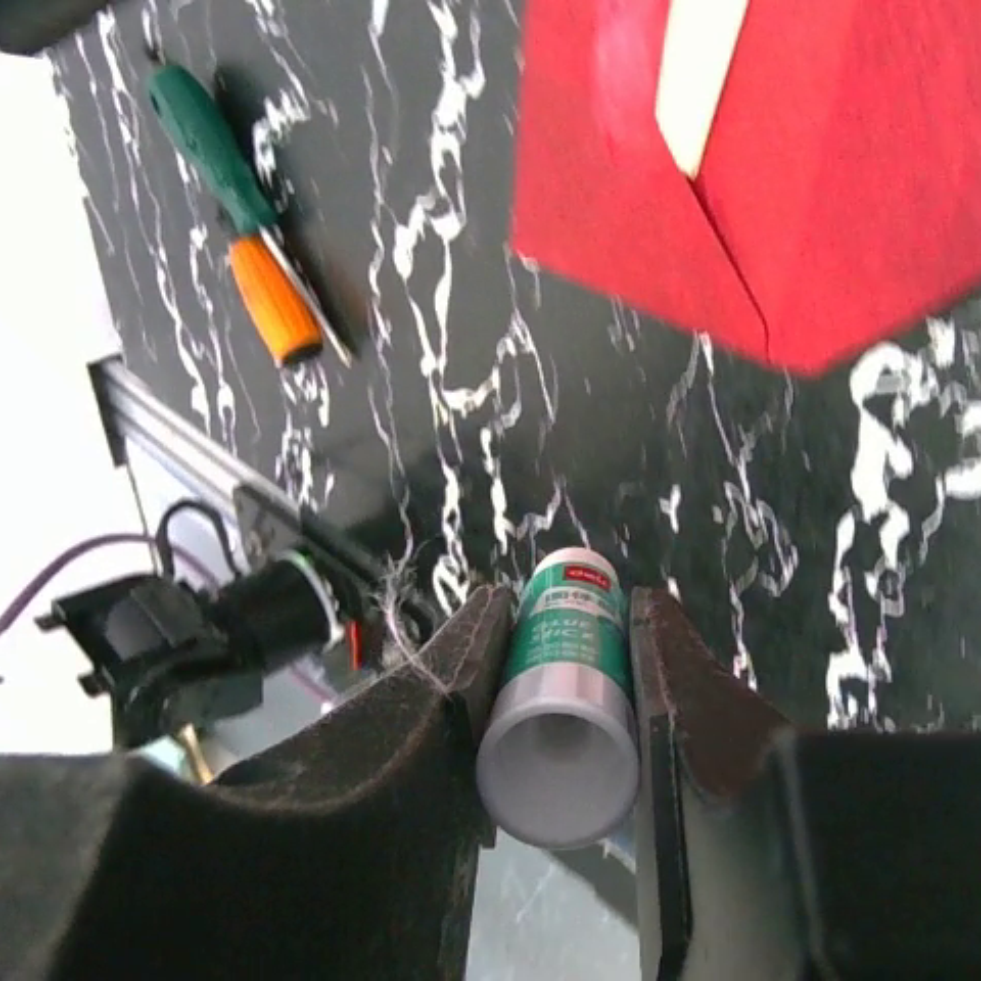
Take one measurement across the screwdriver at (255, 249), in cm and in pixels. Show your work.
True span ≈ 14.9 cm
Opposite edges: (157, 65), (312, 356)
Span in the image = √((312 − 157)² + (356 − 65)²) = 330 px
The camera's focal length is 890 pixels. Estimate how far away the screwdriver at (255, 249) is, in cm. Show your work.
Depth = focal length × true span ÷ span in the image = 890 × 14.9 ÷ 330 = 40.2 cm
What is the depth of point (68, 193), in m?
0.602
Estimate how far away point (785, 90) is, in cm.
23.0
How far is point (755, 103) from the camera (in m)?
0.237
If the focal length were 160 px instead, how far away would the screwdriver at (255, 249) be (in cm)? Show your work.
Depth = focal length × true span ÷ span in the image = 160 × 14.9 ÷ 330 = 7.2 cm
